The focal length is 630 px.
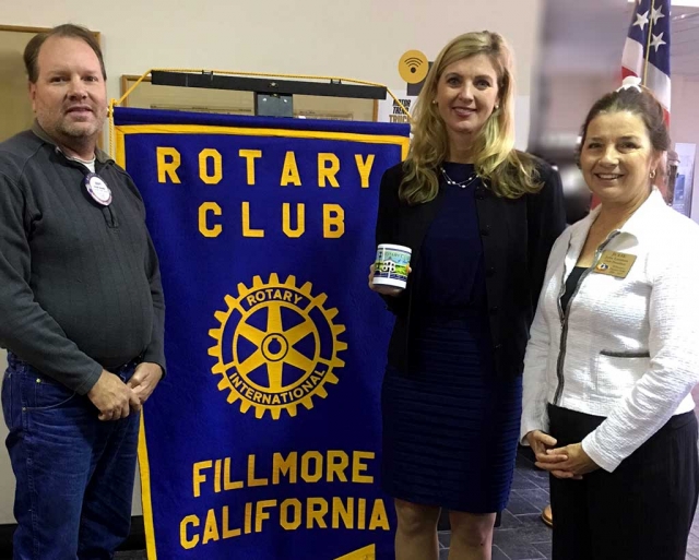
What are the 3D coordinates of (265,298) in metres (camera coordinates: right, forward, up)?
(-0.27, 2.05, -0.06)

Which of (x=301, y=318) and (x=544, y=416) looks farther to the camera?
(x=301, y=318)

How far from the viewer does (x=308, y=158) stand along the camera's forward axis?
2.04 m

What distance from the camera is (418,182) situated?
1.69 metres

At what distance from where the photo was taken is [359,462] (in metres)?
2.14

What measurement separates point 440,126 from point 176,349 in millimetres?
1059

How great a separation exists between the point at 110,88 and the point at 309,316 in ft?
4.03

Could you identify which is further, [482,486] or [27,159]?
[482,486]

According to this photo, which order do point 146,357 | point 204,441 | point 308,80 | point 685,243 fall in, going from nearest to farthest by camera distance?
point 685,243, point 146,357, point 204,441, point 308,80

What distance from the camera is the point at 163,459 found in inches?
79.0

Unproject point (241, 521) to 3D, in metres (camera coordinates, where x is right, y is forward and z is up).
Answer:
(-0.35, 2.07, -0.79)

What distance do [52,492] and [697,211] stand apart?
27.0 feet

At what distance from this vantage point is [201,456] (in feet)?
6.64

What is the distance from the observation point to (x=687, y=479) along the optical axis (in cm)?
127

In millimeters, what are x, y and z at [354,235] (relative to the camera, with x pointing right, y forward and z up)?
(16, 2082, 148)

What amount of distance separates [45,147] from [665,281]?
1382 millimetres

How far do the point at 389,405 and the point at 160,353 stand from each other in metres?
0.64

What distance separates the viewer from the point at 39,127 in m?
1.50

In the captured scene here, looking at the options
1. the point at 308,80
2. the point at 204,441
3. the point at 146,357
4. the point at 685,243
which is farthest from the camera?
the point at 308,80

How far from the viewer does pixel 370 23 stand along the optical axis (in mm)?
2625

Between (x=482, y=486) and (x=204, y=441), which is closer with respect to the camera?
(x=482, y=486)

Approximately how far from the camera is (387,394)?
1.77 metres

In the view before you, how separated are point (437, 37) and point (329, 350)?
1478 mm
